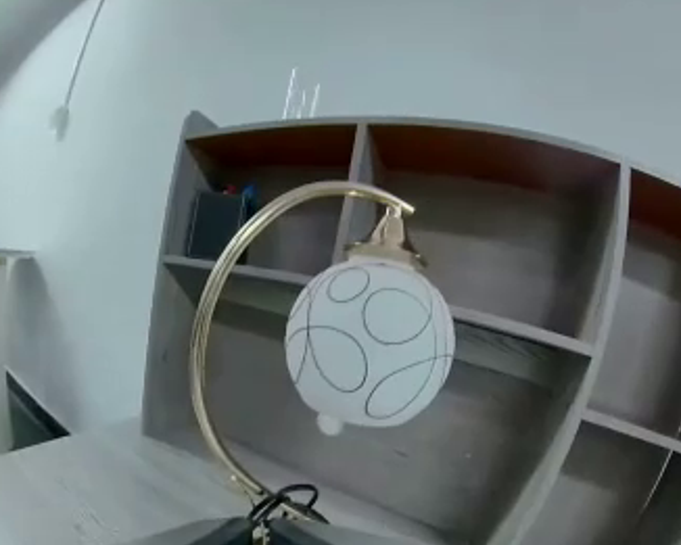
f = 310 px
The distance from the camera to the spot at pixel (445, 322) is 219 millimetres.
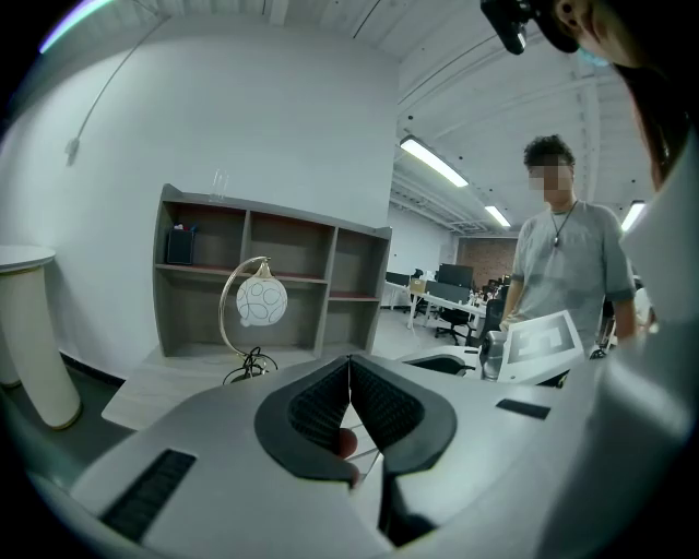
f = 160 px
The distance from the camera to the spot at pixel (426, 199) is 3393 millimetres.
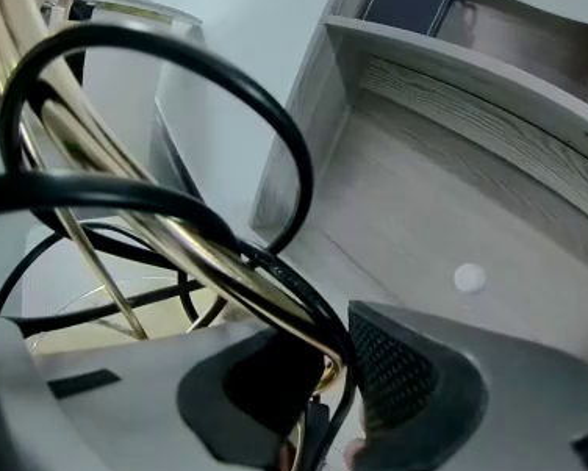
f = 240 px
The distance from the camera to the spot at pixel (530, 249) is 214 millimetres.
